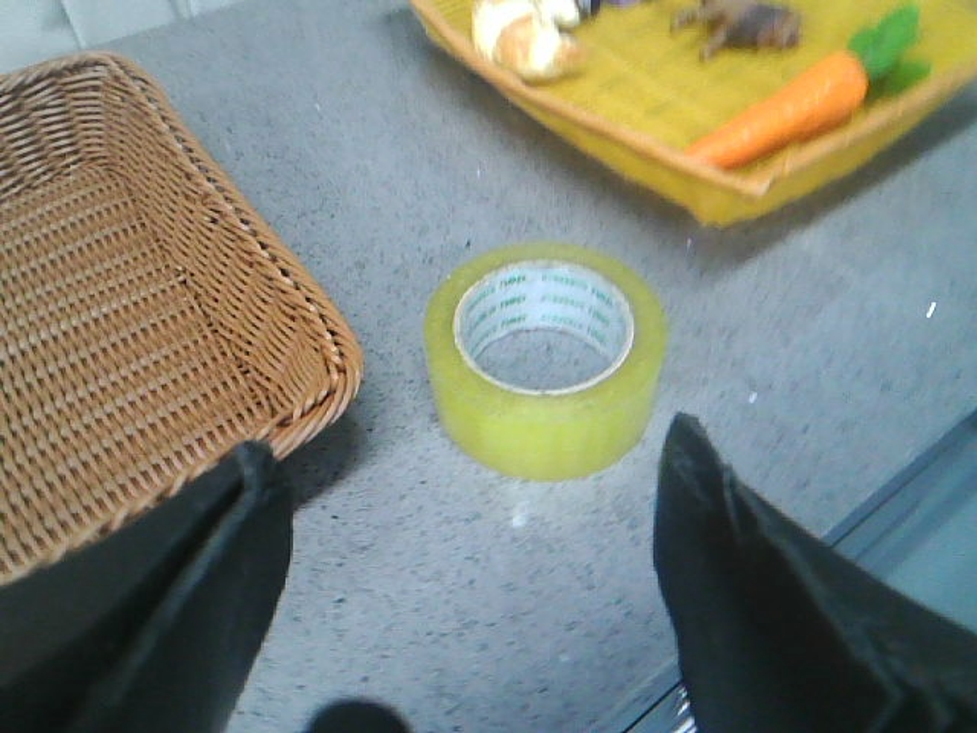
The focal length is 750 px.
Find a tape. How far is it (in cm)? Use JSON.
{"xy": [571, 431], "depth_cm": 31.1}
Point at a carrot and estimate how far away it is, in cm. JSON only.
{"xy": [819, 100], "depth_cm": 44.5}
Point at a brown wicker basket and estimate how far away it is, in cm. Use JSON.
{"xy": [168, 336], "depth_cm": 38.8}
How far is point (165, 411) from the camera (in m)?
0.356
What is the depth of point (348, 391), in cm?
29.5
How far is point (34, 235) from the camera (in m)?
0.444
